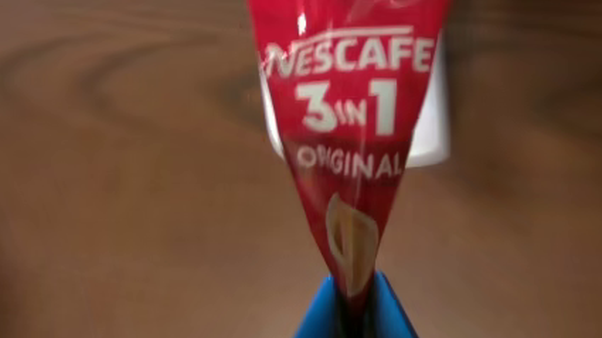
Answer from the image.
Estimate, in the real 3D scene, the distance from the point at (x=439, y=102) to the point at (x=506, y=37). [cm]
About 6.2 centimeters.
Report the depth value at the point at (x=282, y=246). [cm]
Somewhere near 31.2 centimeters.
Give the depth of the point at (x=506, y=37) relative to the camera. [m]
That's 0.283 meters.
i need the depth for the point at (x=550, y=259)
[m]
The camera is 0.263 meters from the point at (x=550, y=259).
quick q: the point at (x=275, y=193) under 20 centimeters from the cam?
no
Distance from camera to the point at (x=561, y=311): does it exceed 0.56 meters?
no
